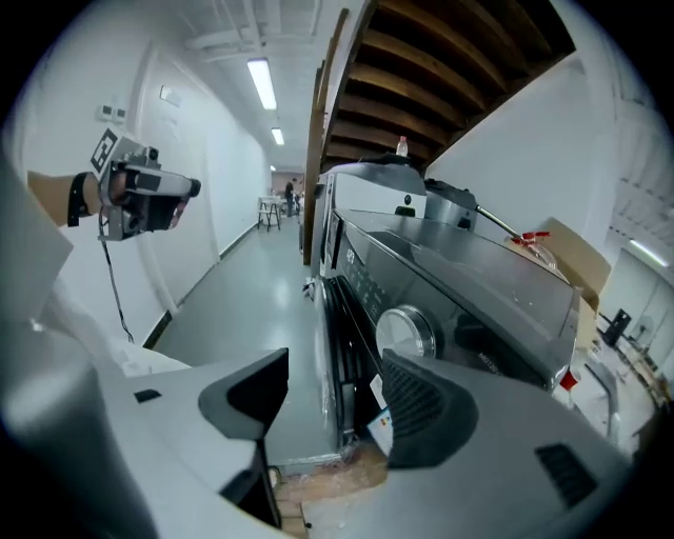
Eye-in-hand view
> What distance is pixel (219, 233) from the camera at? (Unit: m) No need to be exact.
Around 1.80 metres.
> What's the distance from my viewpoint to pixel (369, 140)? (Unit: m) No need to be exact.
Around 1.21 metres.
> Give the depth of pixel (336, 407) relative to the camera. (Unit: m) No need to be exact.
Around 0.21 metres.
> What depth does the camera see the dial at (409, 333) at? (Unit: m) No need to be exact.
Around 0.12 metres.
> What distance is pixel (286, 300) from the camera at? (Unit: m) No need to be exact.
Around 1.35 metres.
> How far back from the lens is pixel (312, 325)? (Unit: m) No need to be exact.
Around 1.14 metres.
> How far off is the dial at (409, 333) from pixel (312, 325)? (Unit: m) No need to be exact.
Around 1.11 metres.
